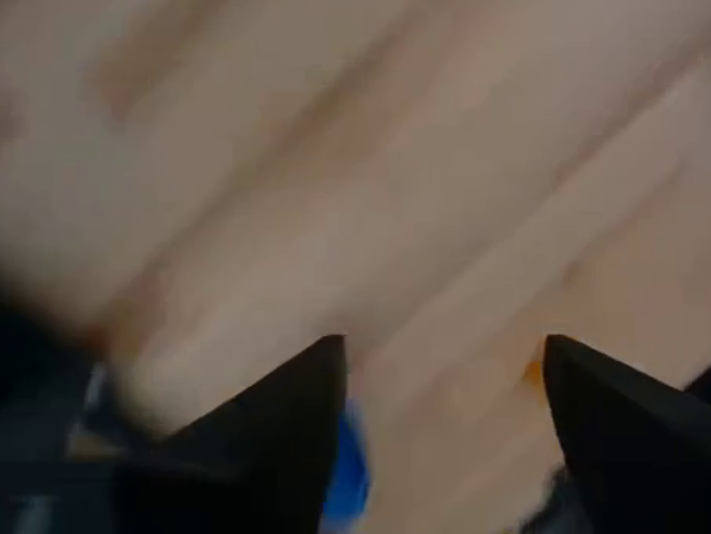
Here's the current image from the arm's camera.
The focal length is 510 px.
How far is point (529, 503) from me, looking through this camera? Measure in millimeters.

I'd estimate 392 mm.

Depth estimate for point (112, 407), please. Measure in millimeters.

The camera is 326 mm from point (112, 407).

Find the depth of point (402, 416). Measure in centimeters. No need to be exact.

It's 36 cm away.

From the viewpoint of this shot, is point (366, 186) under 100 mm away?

Nope.

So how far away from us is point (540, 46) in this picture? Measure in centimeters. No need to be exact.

29 cm or so.

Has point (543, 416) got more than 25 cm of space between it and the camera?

Yep.

